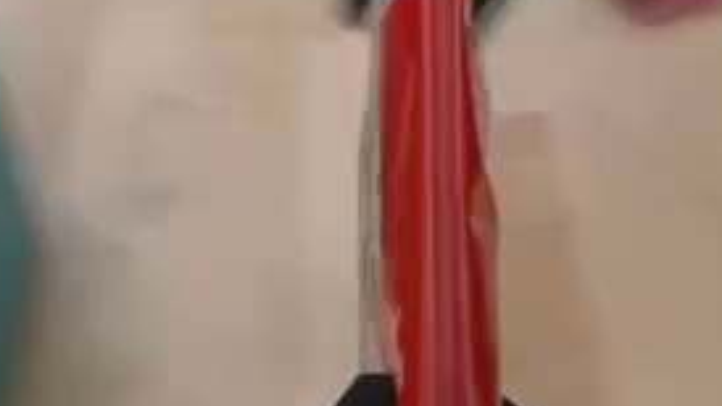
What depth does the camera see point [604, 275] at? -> Roughly 289 mm.
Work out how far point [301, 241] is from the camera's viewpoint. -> Roughly 304 mm.
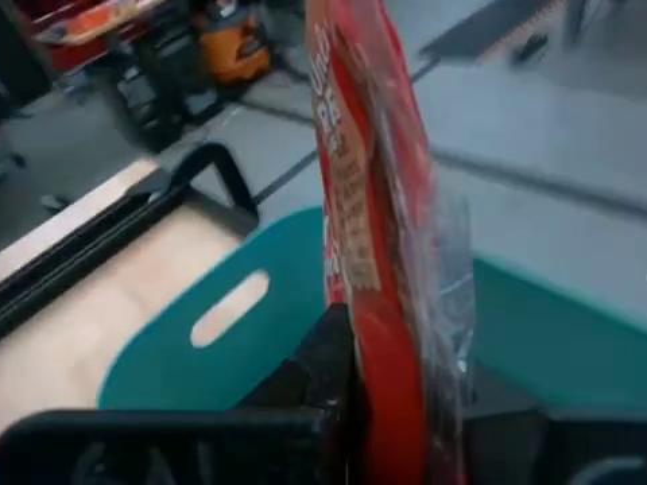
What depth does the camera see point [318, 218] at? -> Roughly 270 mm.
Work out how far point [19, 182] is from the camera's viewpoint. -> Roughly 2544 mm.
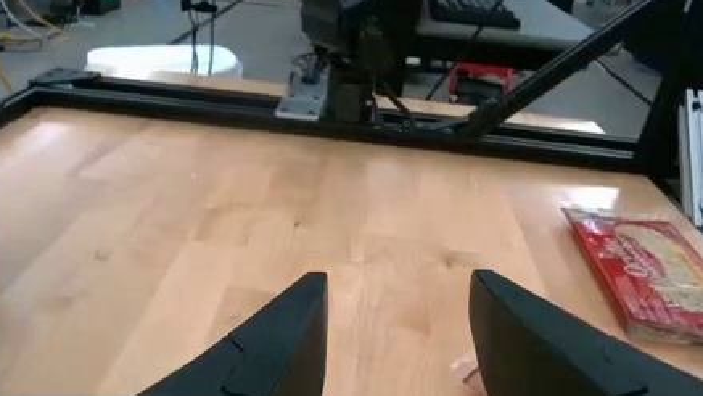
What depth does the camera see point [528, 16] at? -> Roughly 1066 mm.
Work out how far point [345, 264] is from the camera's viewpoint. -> Roughly 403 mm.
